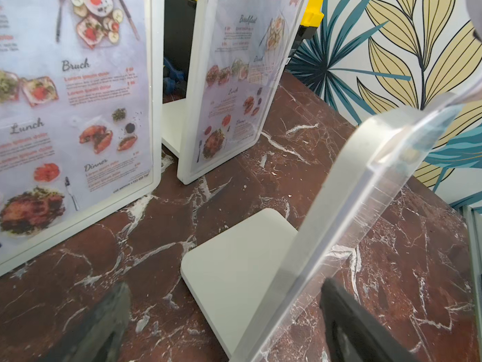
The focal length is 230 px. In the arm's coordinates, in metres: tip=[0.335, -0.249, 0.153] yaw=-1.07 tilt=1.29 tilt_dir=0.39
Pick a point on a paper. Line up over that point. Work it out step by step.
Paper: pixel (23, 94)
Going straight down, the gripper lands at: (161, 347)
Offset right in the picture ≈ -0.123 m
Offset up in the picture ≈ 0.088 m
Picture right, in the arm's axes = (cos(yaw), sin(yaw)) = (cos(-1.07), sin(-1.07)) = (0.480, -0.877)
Picture up, in the arm's axes = (-sin(yaw), cos(yaw)) = (0.877, 0.480)
Move = offset right × picture right + offset up × picture up = -0.123 × (0.480, -0.877) + 0.088 × (0.877, 0.480) = (0.018, 0.150) m
Goal = tip + move = (0.335, -0.249) + (0.018, 0.150) = (0.353, -0.099) m
Distance to move = √(0.018² + 0.150²) = 0.151 m
Lined up to begin with (within 0.02 m)? 0.151 ≥ 0.02, so no
